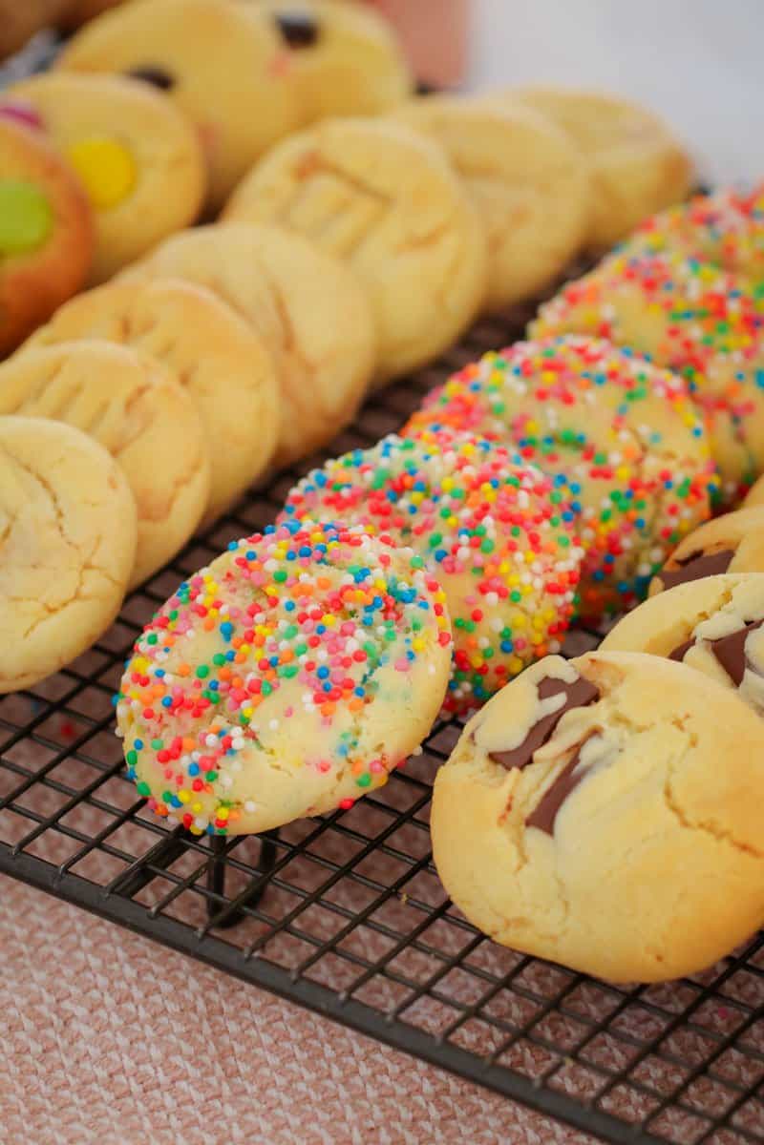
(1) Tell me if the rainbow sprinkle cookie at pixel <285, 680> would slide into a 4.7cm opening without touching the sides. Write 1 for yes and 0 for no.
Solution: 0
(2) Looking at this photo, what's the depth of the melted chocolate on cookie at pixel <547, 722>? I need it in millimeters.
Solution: 363mm.
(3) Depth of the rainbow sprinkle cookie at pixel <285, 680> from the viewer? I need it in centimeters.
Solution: 37.2cm.
